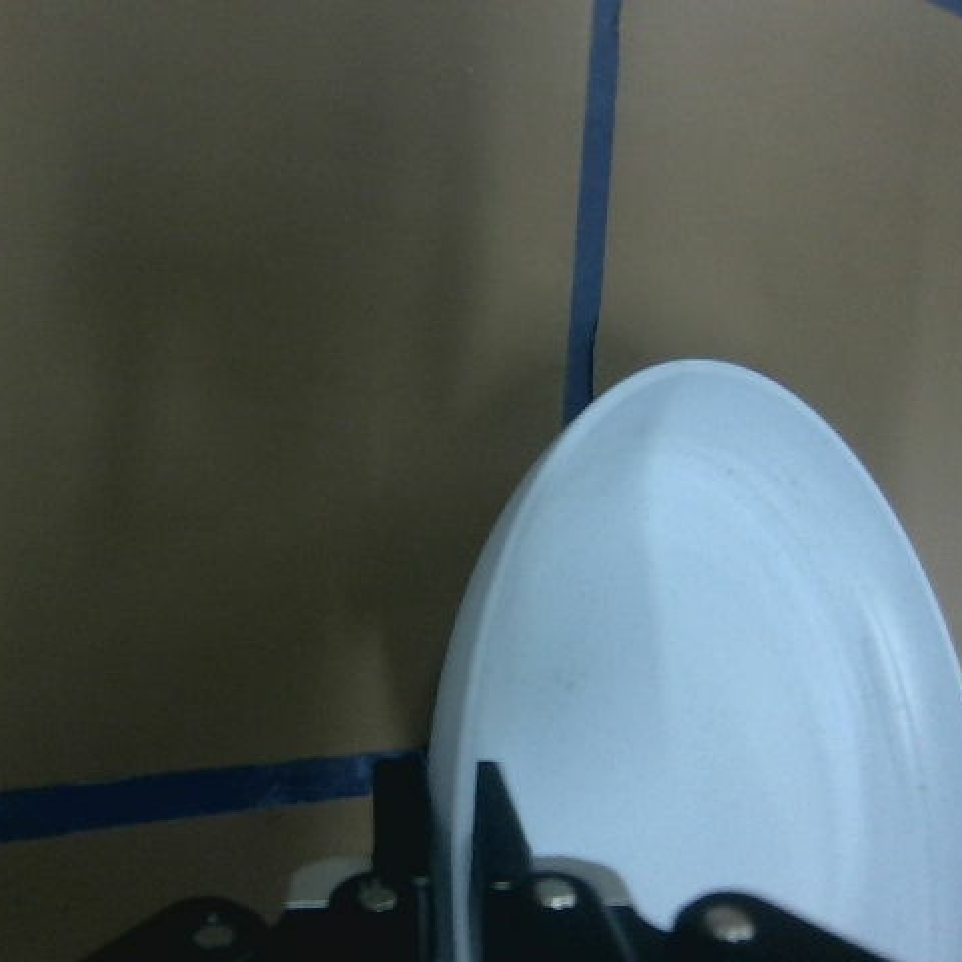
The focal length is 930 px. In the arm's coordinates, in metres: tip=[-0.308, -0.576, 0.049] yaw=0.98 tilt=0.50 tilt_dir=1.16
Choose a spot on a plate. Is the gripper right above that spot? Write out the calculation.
Plate: at (702, 666)
Spot straight below the gripper: (312, 739)
Gap right in the image ~ 0.098 m
Gap up in the image ~ 0.009 m
Image right, in the arm's axes = (cos(yaw), sin(yaw)) = (cos(0.98), sin(0.98)) = (0.557, 0.830)
Image up, in the arm's axes = (-sin(yaw), cos(yaw)) = (-0.830, 0.557)
Move = gap right * image right + gap up * image up = 0.098 * (0.557, 0.830) + 0.009 * (-0.830, 0.557) = (0.047, 0.086) m
New position = tip + move = (-0.308, -0.576) + (0.047, 0.086) = (-0.261, -0.490) m
Length of the move = sqrt(0.047**2 + 0.086**2) = 0.098 m
Lined up (within 0.02 m)? 0.098 >= 0.02, so no
